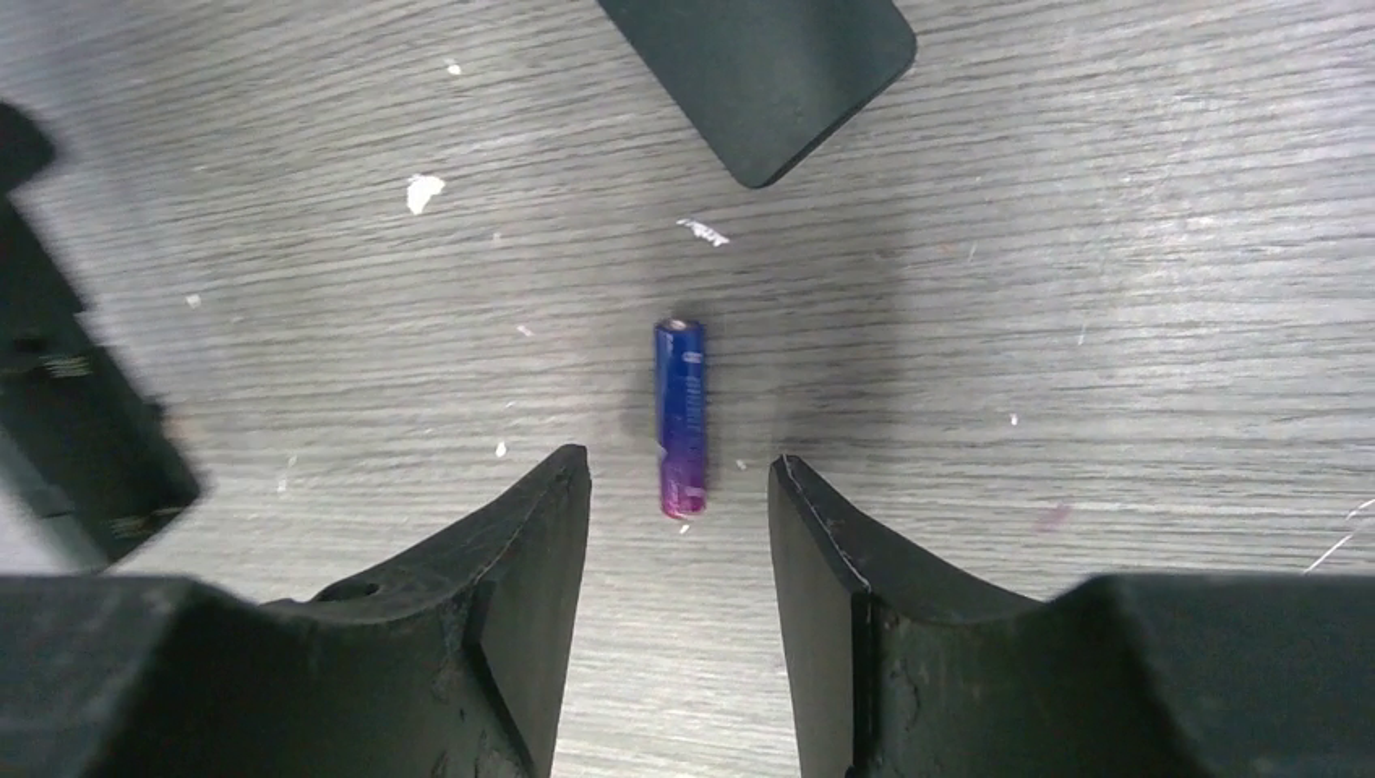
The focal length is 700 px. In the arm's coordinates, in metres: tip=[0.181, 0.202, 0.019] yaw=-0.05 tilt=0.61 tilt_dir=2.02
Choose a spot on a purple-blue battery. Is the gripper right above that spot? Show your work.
Purple-blue battery: at (681, 414)
Going straight down, the gripper lands at: (682, 463)
Offset right in the image ≈ 0.000 m
Offset up in the image ≈ 0.012 m
Image right, in the arm's axes = (cos(yaw), sin(yaw)) = (cos(-0.05), sin(-0.05)) = (0.999, -0.050)
Image up, in the arm's axes = (-sin(yaw), cos(yaw)) = (0.050, 0.999)
Move = offset right × image right + offset up × image up = 0.000 × (0.999, -0.050) + 0.012 × (0.050, 0.999) = (0.001, 0.012) m
New position = tip + move = (0.181, 0.202) + (0.001, 0.012) = (0.182, 0.214) m
Length of the move = √(0.001² + 0.012²) = 0.012 m
Lined up (within 0.02 m)? 0.012 < 0.02, so yes
